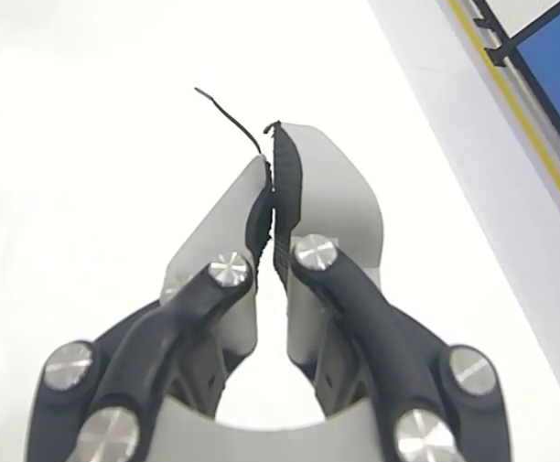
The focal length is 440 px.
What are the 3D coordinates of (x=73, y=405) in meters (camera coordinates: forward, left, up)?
(0.070, 0.032, -0.027)

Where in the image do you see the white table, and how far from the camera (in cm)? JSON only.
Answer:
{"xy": [72, 2], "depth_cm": 34.0}

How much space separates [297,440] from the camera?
0.06m

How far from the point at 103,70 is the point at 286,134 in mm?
291

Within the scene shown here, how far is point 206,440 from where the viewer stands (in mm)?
64

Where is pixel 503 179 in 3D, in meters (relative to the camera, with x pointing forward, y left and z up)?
(1.767, -0.981, 0.240)

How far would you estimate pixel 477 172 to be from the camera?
1.70 m

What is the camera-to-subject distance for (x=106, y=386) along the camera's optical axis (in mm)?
68

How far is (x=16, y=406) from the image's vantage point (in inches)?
9.69

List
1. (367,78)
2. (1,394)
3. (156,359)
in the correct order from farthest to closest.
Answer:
(367,78), (1,394), (156,359)

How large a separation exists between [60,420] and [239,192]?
63 millimetres

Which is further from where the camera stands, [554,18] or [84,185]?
[554,18]

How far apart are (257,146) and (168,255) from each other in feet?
0.39

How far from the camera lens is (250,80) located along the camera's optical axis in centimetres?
41.8

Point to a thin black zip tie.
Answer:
[229,117]

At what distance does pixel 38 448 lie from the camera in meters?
0.07

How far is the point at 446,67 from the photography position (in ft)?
6.21

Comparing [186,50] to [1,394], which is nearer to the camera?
[1,394]

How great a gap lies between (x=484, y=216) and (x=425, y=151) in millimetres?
1243
